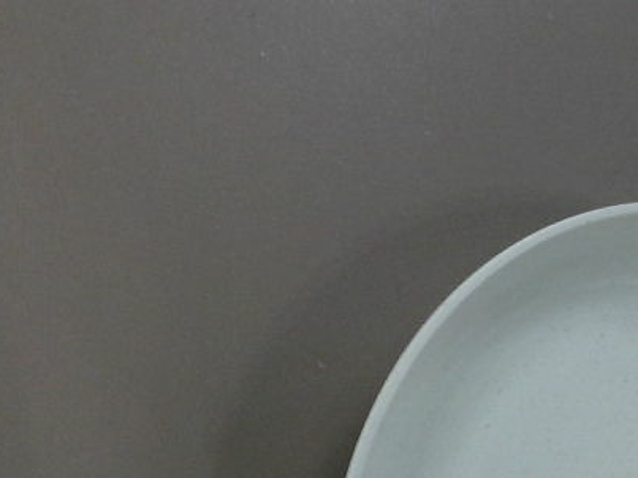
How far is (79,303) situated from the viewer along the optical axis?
0.181 metres

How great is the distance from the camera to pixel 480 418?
18.9 centimetres

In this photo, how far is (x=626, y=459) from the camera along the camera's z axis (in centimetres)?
20.1

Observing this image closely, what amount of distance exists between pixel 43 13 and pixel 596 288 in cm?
16.4

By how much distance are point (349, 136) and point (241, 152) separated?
0.102ft

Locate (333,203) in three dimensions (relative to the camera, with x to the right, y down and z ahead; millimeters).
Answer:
(4, -10, 203)

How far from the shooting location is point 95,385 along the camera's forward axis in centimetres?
17.7

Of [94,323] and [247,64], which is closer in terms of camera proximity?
[94,323]

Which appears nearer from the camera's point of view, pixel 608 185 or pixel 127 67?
pixel 127 67

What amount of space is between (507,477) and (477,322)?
0.142 feet

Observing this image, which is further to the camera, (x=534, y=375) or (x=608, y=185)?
(x=608, y=185)

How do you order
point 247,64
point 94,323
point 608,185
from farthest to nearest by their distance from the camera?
point 608,185 > point 247,64 > point 94,323

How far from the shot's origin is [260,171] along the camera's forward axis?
0.200 m

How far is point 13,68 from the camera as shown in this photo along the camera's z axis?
190mm

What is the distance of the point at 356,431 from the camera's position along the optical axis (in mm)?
191

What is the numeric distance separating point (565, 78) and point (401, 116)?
2.28 inches

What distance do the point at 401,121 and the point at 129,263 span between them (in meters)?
0.086

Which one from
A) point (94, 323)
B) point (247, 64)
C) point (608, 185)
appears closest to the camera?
point (94, 323)

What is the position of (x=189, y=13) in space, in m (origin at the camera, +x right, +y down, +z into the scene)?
(-0.035, -0.061, 0.205)

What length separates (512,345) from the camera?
193 mm

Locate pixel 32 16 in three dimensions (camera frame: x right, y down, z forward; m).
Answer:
(-0.073, -0.057, 0.194)

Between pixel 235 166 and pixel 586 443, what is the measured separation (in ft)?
0.401

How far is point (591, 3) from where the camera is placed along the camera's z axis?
0.787ft
